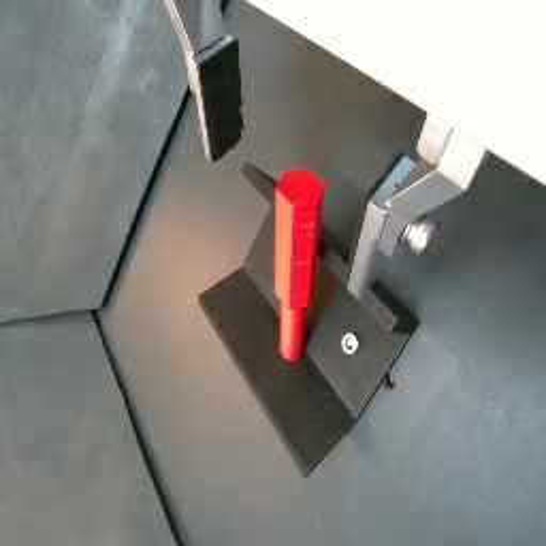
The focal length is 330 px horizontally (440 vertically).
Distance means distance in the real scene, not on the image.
how far between the spot at pixel <203, 357> and the spot at pixel <457, 252>
Tell me briefly.
=> 20.3 cm or so.
Let me know the depth of the spot at pixel <387, 397>. Tell me briefly.
=> The spot at pixel <387, 397> sits about 19.7 cm away.
Between the spot at pixel <442, 299> and the spot at pixel <129, 451>, which is at greater depth? Tell me briefly.
=> the spot at pixel <129, 451>
Which of the spot at pixel <120, 284> and the spot at pixel <370, 120> is the camera farther from? Tell me briefly.
=> The spot at pixel <120, 284> is the more distant one.
